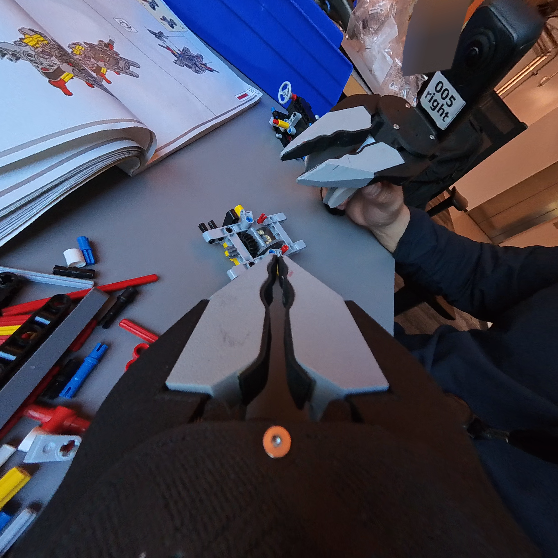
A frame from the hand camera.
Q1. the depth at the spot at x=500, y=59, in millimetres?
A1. Approximately 161 mm.

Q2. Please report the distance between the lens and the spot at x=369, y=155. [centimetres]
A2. Approximately 19.4 cm.

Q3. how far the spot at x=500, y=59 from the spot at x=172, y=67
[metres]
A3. Approximately 0.290 m.

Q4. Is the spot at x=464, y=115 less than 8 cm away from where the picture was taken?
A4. No.

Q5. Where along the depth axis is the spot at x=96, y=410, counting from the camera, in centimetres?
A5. Approximately 10.5 cm.

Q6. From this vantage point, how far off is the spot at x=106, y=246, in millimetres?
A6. Approximately 138 mm.

